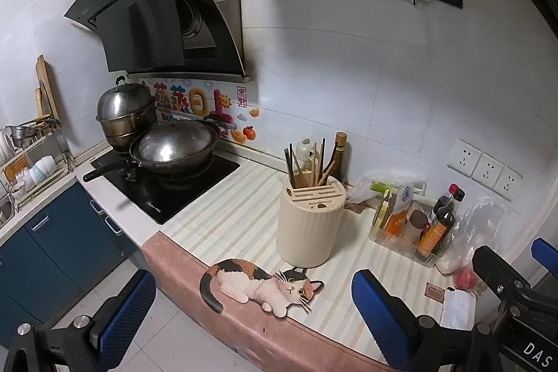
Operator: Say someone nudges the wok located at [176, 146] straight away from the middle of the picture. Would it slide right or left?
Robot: left
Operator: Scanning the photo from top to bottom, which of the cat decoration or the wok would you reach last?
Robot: the cat decoration
